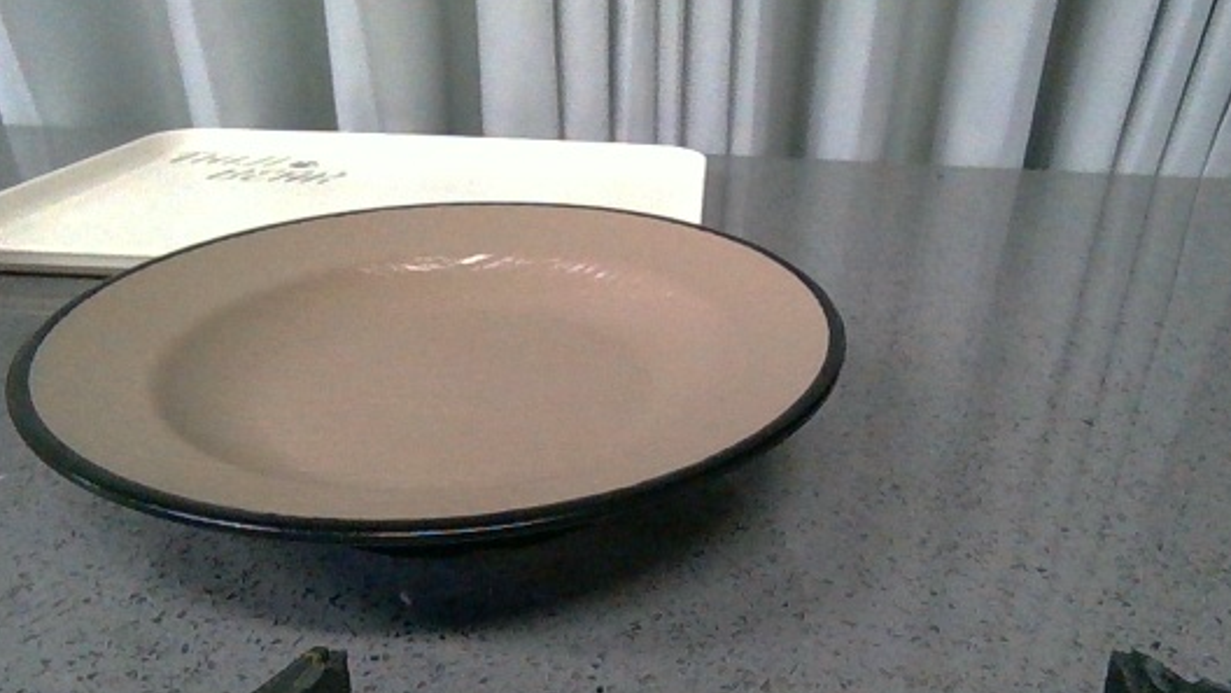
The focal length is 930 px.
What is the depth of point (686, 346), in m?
0.295
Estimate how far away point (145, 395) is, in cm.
23.8
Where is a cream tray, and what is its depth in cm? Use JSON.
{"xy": [236, 187], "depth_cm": 58.2}
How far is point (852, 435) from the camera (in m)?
0.311
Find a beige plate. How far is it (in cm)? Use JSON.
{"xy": [434, 353], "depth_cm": 31.0}
